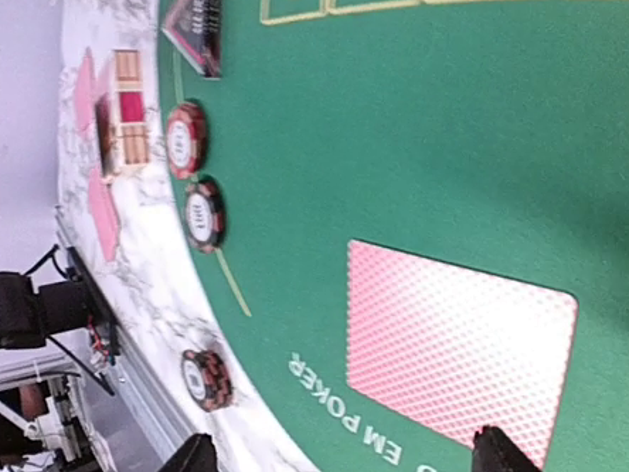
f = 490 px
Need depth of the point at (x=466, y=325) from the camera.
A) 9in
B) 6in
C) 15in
B
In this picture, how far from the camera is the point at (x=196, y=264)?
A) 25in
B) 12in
B
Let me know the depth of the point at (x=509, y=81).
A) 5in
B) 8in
A
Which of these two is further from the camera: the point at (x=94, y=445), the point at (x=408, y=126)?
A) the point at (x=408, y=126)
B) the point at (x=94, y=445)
B
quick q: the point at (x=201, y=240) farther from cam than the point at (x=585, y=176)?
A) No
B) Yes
B
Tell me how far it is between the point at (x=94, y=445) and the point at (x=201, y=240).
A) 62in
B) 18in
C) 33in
C
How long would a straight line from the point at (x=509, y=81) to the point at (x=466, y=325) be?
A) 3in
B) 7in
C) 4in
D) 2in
A
